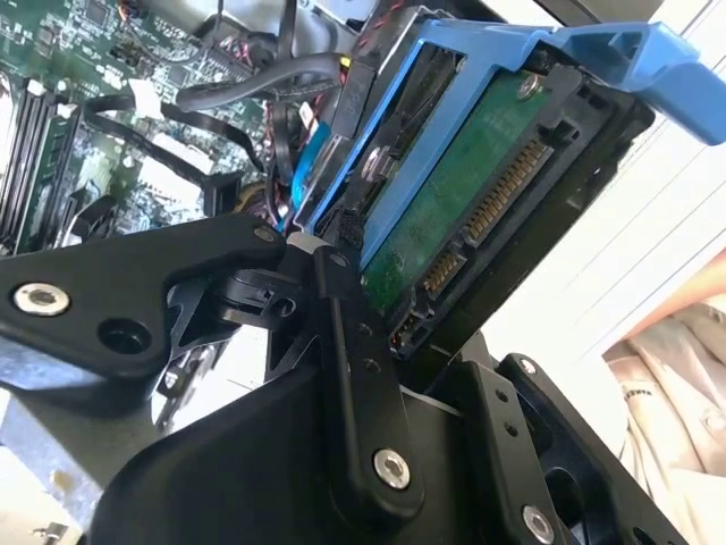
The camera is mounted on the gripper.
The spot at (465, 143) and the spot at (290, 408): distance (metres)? 0.077 m
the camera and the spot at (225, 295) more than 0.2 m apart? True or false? False
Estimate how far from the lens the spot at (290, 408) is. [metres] 0.074 m
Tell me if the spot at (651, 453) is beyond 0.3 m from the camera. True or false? True
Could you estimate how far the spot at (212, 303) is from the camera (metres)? 0.100 m
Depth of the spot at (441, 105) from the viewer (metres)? 0.130 m
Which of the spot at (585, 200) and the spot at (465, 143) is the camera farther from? The spot at (465, 143)
